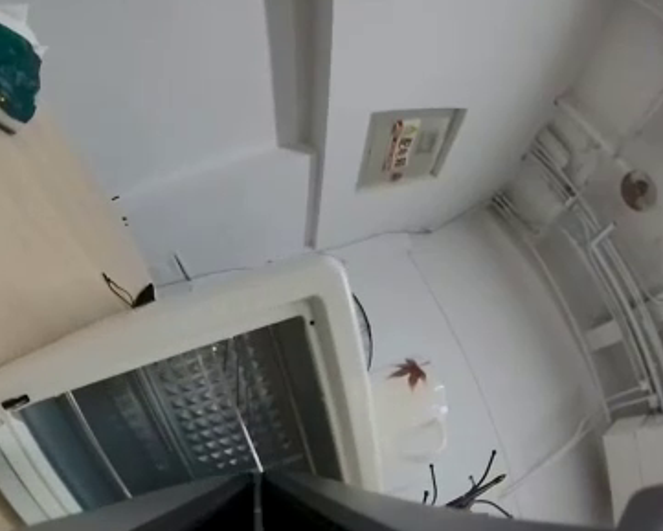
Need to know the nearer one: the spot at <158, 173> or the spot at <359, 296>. spot at <158, 173>
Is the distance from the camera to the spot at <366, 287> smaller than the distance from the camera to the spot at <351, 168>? No
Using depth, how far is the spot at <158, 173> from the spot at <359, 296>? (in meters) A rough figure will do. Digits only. 1.2
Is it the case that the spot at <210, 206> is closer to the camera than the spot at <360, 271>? Yes
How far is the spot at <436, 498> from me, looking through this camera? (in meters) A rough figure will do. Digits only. 1.2
